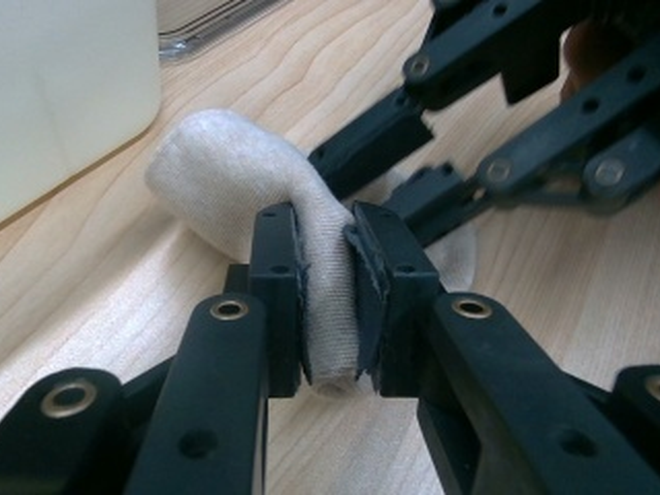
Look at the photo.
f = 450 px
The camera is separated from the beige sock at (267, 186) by 10.2 centimetres.
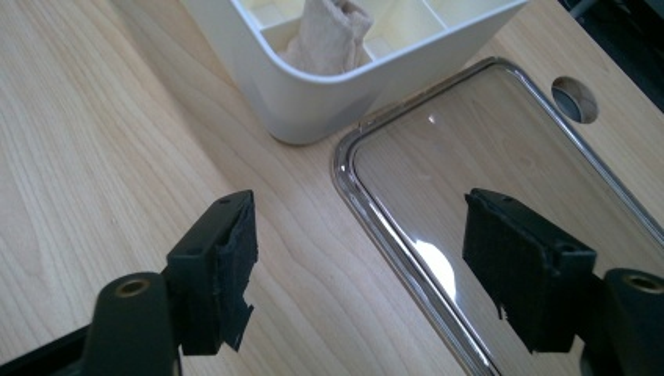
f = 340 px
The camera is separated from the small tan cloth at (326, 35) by 17.5 centimetres.
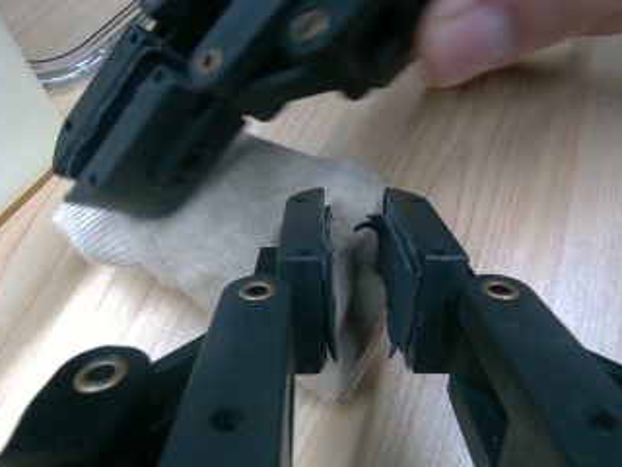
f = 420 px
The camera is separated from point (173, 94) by 8.7 centimetres.
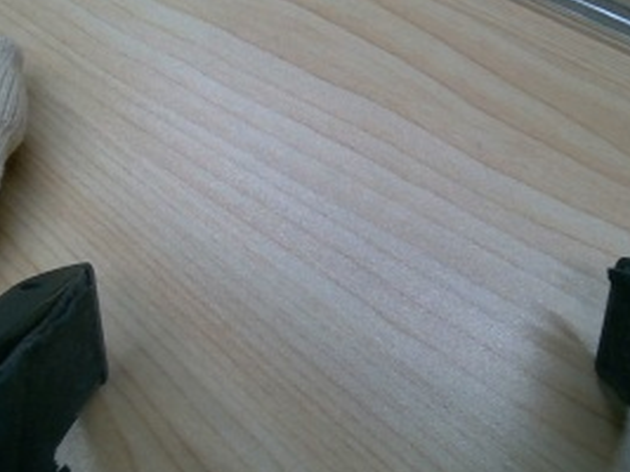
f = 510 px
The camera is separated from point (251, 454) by 8.9 centimetres.
